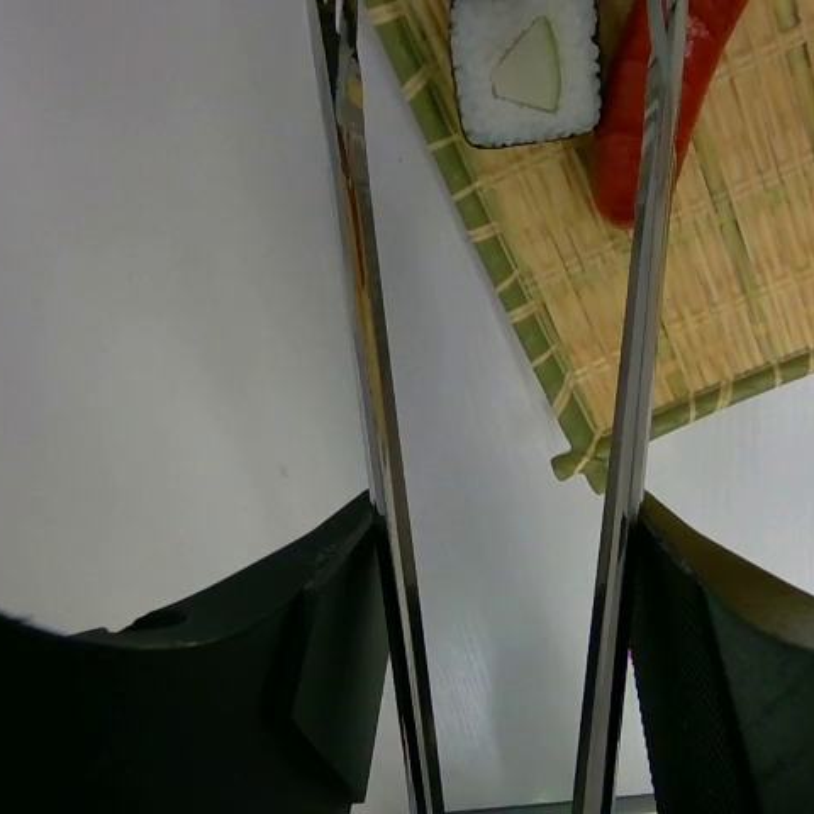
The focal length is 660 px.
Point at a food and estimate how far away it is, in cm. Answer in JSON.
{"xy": [523, 55], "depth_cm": 17.9}
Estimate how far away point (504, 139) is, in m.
0.189
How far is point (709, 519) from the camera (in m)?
0.271
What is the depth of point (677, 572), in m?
0.091
